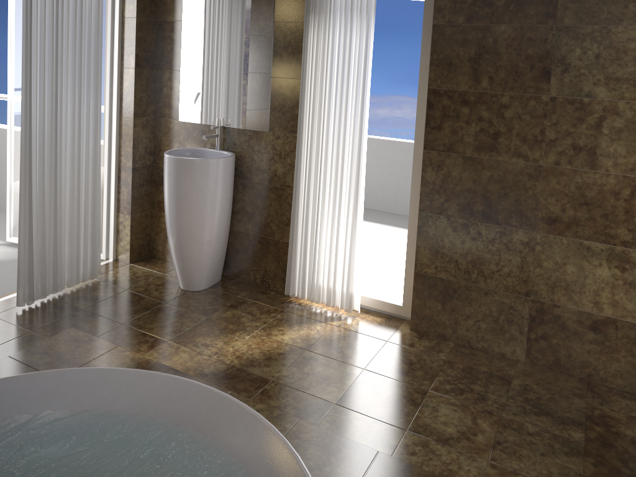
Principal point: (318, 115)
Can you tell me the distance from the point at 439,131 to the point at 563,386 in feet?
4.61

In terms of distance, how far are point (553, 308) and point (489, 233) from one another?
0.48 meters

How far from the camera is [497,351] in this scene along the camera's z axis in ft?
9.60

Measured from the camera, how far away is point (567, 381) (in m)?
2.71

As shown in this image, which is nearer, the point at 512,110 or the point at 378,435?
the point at 378,435

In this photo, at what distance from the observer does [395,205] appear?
5.89 metres

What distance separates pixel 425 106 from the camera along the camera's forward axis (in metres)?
3.15

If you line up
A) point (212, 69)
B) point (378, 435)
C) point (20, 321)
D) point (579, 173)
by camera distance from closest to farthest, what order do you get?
point (378, 435) < point (579, 173) < point (20, 321) < point (212, 69)

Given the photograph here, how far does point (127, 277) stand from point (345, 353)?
1676 millimetres

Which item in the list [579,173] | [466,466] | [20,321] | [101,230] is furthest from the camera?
[101,230]

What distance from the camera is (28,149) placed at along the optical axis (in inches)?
122

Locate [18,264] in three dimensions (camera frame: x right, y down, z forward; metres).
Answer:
(-1.73, 0.87, 3.11)

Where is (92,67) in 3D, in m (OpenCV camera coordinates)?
(-1.46, -0.31, 3.46)

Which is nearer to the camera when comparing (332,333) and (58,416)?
(58,416)

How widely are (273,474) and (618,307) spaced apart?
1.85 metres

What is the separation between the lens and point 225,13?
3.65 m

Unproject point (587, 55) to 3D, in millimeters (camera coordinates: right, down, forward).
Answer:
(1330, -294, 2651)

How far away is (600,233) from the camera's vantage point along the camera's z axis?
2.66m

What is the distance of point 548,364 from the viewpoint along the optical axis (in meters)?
2.81

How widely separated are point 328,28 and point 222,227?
1.45 meters

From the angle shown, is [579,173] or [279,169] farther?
[279,169]

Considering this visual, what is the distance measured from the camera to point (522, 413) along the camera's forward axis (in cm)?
243

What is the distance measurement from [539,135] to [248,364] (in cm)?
189
